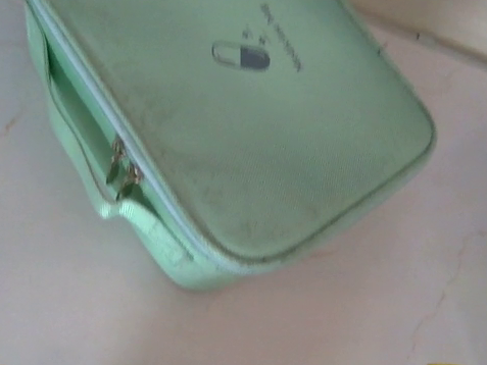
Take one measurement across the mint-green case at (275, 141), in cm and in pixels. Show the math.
True size ≈ 25.9 cm
Edge pixels: (59, 141), (434, 141)
Apparent size = 434 − 59 = 375 px
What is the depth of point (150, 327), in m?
0.272
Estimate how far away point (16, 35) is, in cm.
29.8
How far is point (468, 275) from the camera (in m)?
0.389
